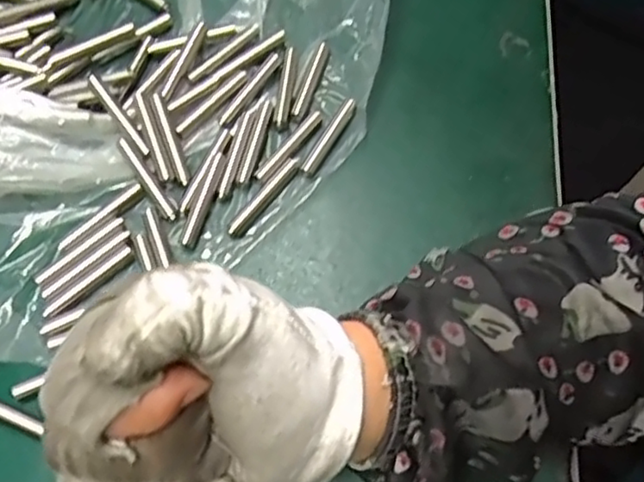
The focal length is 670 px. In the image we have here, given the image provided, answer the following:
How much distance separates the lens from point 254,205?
331mm

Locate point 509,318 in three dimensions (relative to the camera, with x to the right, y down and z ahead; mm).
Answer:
(63, 26, 223)

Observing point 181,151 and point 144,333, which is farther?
point 181,151

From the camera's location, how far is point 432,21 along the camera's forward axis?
37.9 centimetres

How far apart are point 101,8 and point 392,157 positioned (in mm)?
195

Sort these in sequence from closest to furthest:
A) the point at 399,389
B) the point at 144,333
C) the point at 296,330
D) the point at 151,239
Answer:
the point at 144,333, the point at 296,330, the point at 399,389, the point at 151,239

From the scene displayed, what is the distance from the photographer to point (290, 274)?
318 mm

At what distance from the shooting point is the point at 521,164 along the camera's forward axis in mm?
338

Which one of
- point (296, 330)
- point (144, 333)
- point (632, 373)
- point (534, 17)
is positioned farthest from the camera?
point (534, 17)

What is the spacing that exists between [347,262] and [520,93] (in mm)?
134

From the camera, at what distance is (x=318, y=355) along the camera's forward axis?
197mm

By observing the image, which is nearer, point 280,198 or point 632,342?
point 632,342

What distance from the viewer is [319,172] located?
335 millimetres

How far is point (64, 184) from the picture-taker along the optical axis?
0.327 meters

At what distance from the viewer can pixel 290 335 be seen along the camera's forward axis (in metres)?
0.185

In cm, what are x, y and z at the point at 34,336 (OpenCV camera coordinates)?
(-13.0, 4.4, 30.4)

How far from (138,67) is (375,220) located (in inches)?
6.14

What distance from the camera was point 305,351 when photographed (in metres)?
0.190

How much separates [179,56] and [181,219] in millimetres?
92

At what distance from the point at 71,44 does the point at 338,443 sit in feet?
0.921

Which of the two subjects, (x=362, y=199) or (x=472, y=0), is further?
(x=472, y=0)

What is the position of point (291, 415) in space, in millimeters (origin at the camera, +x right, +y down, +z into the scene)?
(-9, 50, 192)

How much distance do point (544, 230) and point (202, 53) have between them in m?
0.213
